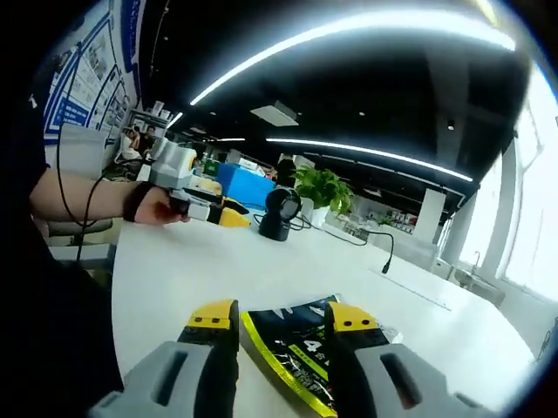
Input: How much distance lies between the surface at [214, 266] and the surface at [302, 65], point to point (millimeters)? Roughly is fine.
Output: ~3017 millimeters
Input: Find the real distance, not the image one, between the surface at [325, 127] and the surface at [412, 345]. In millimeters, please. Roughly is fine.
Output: ~4395 millimeters
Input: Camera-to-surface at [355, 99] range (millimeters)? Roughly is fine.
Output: ~2507 millimeters
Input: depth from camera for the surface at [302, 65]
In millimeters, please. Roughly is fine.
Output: ~2121 millimeters
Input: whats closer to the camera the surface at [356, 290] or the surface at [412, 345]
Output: the surface at [412, 345]
